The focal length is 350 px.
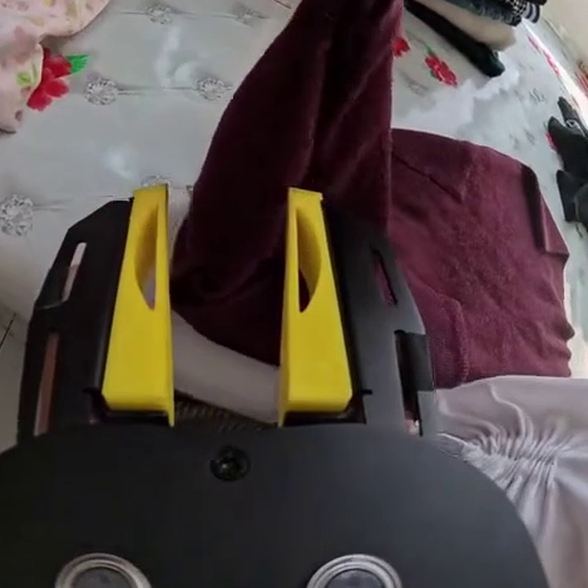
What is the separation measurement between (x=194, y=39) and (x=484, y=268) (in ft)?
1.77

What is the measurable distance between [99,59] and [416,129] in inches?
19.49

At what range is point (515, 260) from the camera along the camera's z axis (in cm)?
56.5

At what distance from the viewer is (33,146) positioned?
25.4 cm

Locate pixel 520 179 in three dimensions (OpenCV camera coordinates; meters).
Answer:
(0.466, -0.194, 0.617)

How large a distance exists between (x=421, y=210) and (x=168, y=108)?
1.197 ft

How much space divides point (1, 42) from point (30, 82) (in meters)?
0.05

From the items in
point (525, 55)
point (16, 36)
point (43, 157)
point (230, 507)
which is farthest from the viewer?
point (525, 55)

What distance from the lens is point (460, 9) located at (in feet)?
1.93

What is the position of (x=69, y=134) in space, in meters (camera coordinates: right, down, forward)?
(-0.220, -0.146, 0.274)

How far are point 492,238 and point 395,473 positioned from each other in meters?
0.59

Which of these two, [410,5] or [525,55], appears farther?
[525,55]

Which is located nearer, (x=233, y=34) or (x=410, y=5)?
(x=233, y=34)

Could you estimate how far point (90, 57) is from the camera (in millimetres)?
288

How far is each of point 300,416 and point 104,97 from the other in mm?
375

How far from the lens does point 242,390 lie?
33.6 cm

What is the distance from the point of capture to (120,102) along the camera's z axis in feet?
0.99

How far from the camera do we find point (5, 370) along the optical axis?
891 millimetres

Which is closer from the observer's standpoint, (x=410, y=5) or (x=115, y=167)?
(x=115, y=167)

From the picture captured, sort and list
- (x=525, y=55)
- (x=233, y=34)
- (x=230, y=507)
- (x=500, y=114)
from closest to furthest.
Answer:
(x=230, y=507) → (x=233, y=34) → (x=500, y=114) → (x=525, y=55)

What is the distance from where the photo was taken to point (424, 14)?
0.64m

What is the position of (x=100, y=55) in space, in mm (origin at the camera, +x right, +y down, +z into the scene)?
(-217, -259, 294)

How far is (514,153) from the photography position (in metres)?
0.71
